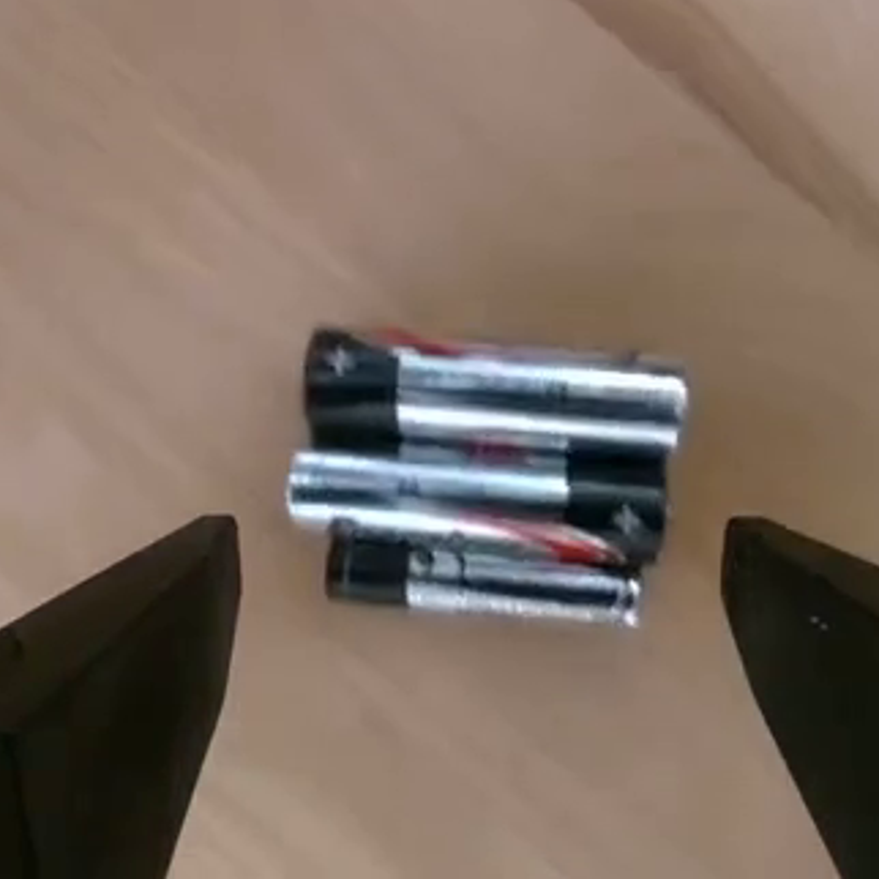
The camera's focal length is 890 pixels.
Sanity check: how long is the silver-and-black Energizer AA battery located at (399,386) really? Report lengths in inches.
Answer:
1.9
Grasp planning: width of the silver-and-black Energizer AA battery located at (399,386)? Report lengths in inches.
Answer:
0.5
How far off is the silvery Energizer battery located at (399,574) from whoever took this picture? Report lengths in inches.
Answer:
4.6
Please tell me the depth of the silver-and-black Energizer AA battery located at (399,386) as seen from the camera. Report lengths in inches.
Answer:
4.4
